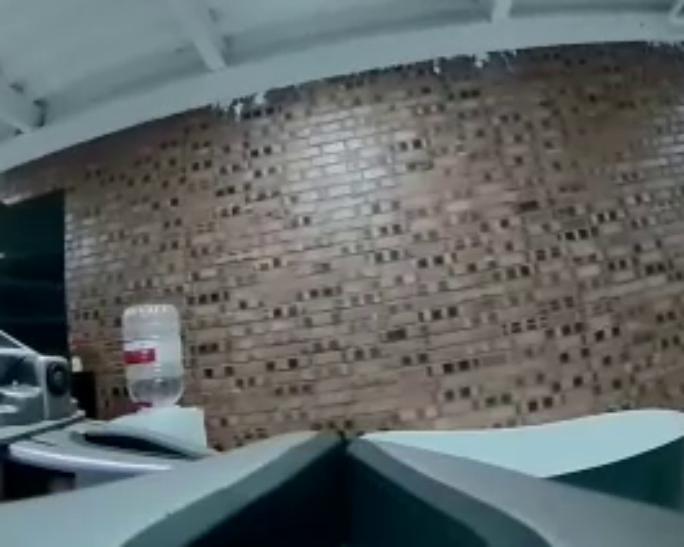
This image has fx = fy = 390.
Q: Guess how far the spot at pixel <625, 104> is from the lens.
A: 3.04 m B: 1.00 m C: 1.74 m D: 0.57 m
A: C
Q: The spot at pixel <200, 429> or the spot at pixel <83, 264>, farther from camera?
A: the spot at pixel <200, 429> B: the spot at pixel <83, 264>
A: B
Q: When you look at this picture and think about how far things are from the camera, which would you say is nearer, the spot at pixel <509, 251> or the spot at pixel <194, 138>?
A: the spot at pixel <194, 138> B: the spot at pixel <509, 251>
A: B
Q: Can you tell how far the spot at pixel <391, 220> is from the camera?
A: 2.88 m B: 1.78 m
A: B
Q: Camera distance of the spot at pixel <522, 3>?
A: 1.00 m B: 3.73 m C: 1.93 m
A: C
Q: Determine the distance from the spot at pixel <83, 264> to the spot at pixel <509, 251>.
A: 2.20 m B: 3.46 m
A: A
